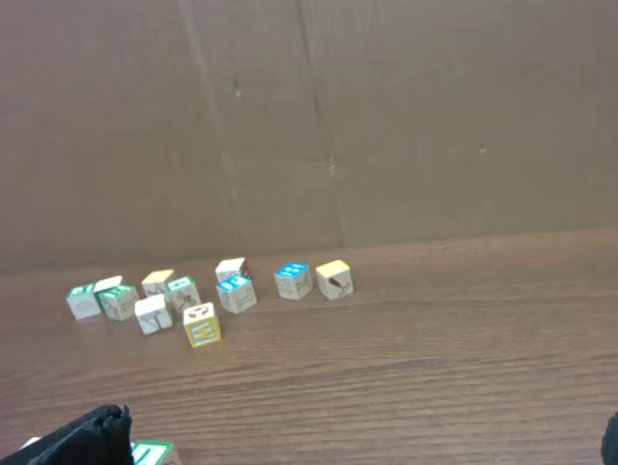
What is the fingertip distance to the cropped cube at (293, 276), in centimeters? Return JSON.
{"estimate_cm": 44.6}

